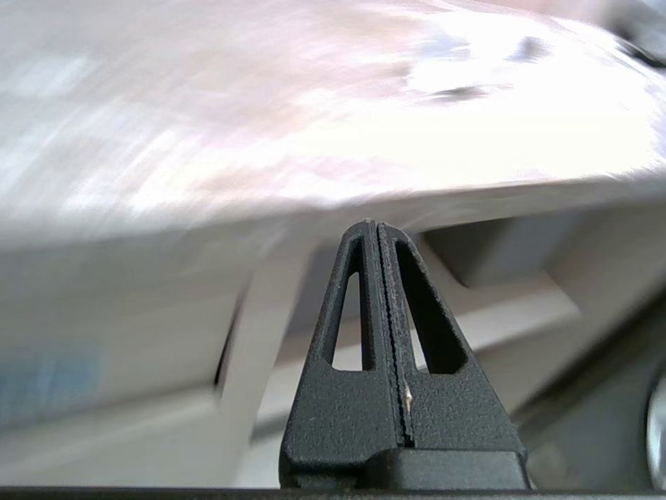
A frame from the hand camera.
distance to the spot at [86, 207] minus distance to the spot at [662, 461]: -23.9 in
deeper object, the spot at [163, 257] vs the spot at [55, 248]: the spot at [163, 257]
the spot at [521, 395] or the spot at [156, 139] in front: the spot at [156, 139]
